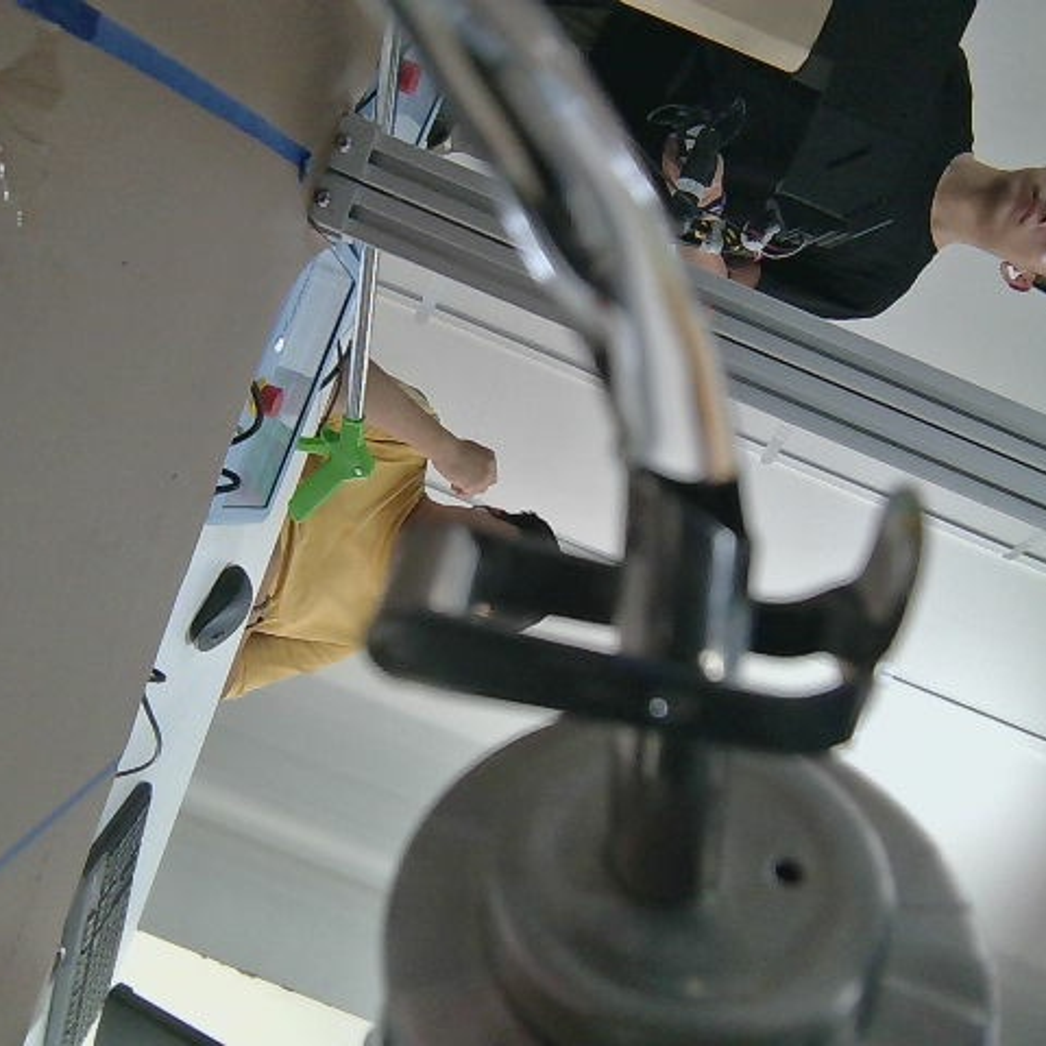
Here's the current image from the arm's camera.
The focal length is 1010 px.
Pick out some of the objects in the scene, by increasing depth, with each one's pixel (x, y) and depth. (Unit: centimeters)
green plastic clamp: [345, 456]; 108.9 cm
black computer mouse: [227, 604]; 114.3 cm

